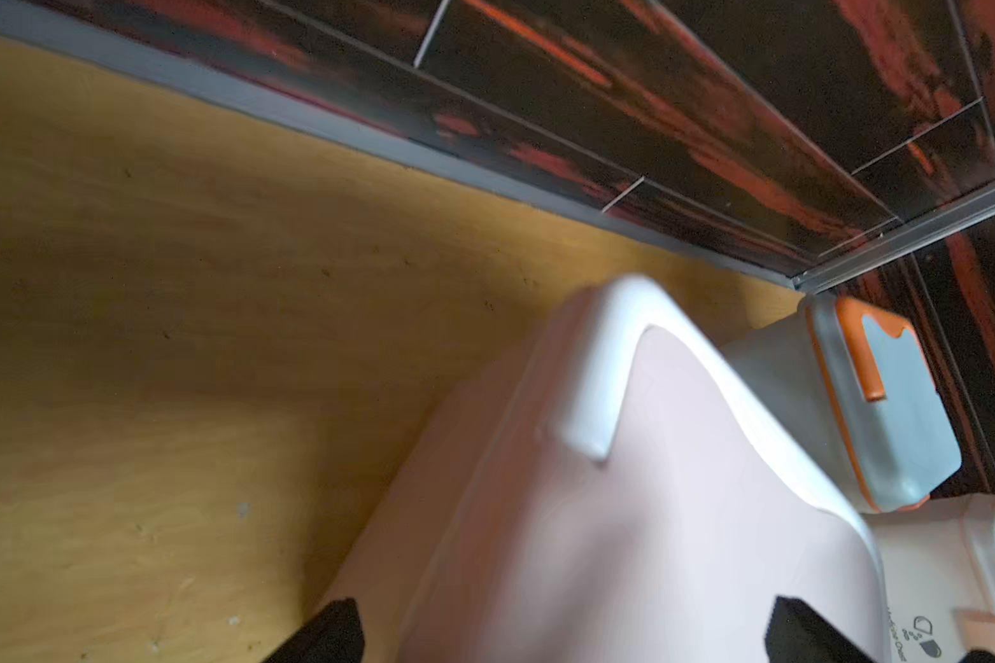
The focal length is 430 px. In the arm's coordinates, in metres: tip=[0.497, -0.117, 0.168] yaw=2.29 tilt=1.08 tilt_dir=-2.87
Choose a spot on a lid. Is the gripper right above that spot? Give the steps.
Lid: pixel (900, 440)
Going straight down, the gripper lands at: (352, 612)
Offset right in the image ≈ 0.315 m
Offset up in the image ≈ 0.103 m
Image right, in the arm's axes = (cos(yaw), sin(yaw)) = (cos(2.29), sin(2.29)) = (-0.659, 0.752)
Image up, in the arm's axes = (-sin(yaw), cos(yaw)) = (-0.752, -0.659)
Move = offset right * image right + offset up * image up = 0.315 * (-0.659, 0.752) + 0.103 * (-0.752, -0.659) = (-0.285, 0.169) m
New position = tip + move = (0.497, -0.117) + (-0.285, 0.169) = (0.212, 0.052) m
Distance to move = sqrt((-0.285)^2 + 0.169^2) = 0.331 m
Lined up (within 0.02 m)? 0.331 >= 0.02, so no
